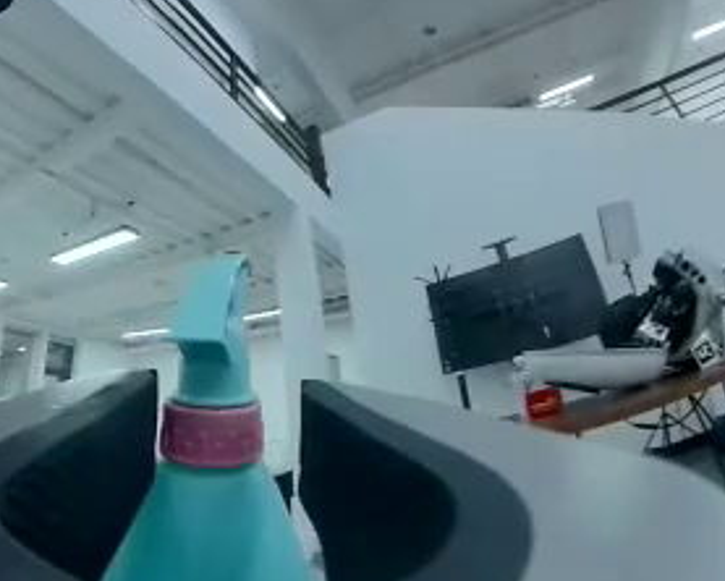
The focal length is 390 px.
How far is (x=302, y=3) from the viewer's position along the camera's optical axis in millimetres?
3821

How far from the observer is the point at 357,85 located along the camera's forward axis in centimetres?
527.8

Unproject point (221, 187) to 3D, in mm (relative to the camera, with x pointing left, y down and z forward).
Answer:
(1100, -801, 2914)

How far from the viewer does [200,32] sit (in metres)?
2.306

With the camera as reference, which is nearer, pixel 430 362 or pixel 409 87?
pixel 430 362

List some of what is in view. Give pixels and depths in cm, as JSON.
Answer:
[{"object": "pink collar", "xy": [210, 427], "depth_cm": 10.1}]

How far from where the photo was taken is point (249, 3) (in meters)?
3.348

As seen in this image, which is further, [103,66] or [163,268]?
[163,268]

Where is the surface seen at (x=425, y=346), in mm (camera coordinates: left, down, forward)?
(-470, 421, 3132)

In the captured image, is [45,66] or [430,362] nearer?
[45,66]

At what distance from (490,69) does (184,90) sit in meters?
4.891

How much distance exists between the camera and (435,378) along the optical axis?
3.058 meters

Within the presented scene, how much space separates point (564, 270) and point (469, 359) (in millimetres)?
843

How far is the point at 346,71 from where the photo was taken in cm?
498.5

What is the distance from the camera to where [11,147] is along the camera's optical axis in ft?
6.250

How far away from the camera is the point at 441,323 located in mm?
3002

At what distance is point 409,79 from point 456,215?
10.097 ft

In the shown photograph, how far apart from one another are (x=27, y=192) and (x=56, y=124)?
88.1 cm
